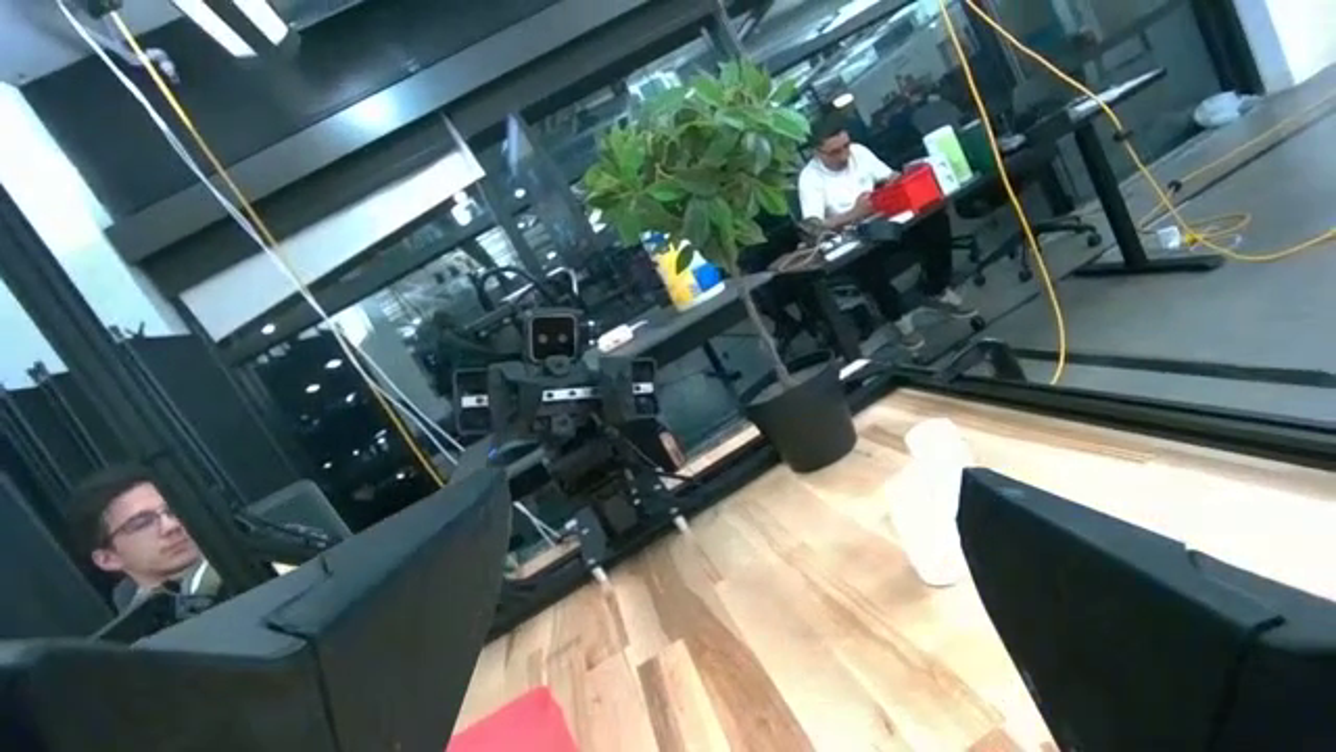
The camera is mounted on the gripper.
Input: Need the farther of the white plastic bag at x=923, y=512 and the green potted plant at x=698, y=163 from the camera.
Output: green potted plant
